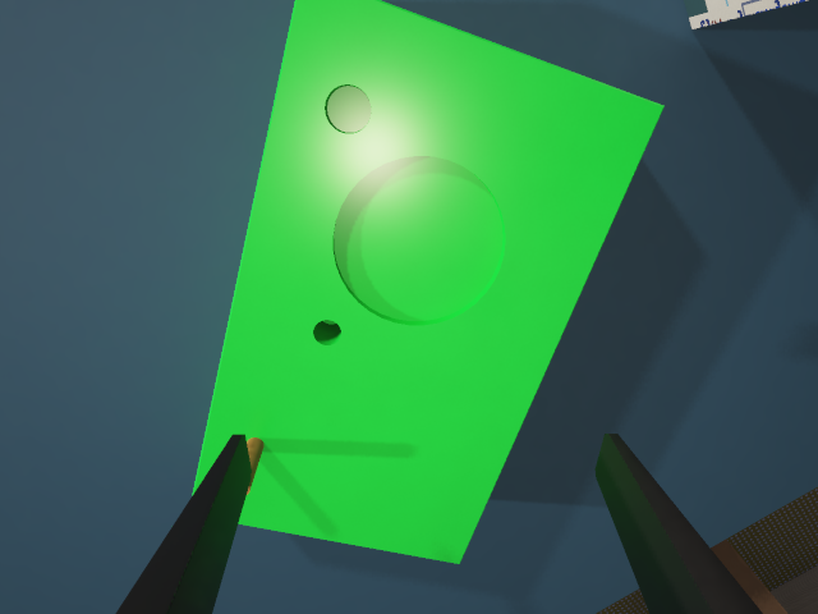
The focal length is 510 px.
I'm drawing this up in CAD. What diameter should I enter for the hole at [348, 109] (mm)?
13
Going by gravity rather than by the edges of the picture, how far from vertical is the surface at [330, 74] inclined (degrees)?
90
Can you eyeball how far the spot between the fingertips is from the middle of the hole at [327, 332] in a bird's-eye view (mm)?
29
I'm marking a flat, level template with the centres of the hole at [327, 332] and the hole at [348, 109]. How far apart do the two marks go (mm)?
69
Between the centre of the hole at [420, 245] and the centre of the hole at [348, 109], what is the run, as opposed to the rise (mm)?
44
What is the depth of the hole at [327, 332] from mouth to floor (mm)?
18
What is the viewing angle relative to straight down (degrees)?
21
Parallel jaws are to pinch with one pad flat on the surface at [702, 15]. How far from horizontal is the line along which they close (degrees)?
0
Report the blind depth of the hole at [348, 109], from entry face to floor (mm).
9
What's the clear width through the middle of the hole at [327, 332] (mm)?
9
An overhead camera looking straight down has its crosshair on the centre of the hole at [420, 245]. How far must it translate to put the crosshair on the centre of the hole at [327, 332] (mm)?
42
